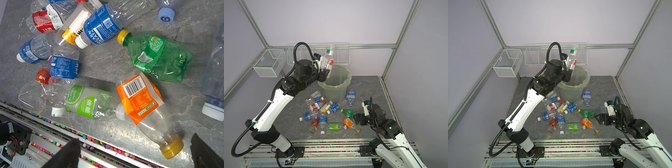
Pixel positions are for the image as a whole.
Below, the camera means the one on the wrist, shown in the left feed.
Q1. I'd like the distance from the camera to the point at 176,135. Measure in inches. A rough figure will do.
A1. 9 in

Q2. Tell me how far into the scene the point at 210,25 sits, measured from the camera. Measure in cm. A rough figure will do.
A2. 22 cm

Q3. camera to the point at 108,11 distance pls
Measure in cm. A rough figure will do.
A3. 28 cm

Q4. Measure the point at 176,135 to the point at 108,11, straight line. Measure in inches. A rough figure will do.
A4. 11 in

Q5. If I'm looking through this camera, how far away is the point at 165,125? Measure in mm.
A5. 234 mm

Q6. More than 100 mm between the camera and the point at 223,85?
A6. Yes

